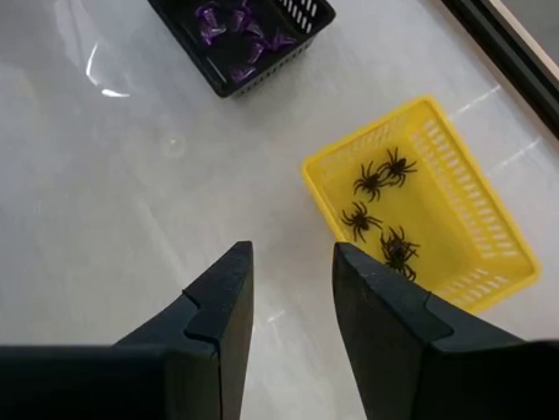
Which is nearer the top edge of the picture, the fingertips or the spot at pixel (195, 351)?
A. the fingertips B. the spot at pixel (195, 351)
A.
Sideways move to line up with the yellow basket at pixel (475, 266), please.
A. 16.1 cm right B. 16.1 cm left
A.
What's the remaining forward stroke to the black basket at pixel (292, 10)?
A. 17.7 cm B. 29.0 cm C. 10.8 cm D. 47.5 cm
B.
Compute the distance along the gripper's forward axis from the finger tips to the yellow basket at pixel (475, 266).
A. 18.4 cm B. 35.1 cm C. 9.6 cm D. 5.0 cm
A.
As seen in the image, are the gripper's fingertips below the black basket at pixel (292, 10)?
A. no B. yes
B.
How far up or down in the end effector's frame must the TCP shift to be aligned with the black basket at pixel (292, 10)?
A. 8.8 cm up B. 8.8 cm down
A.
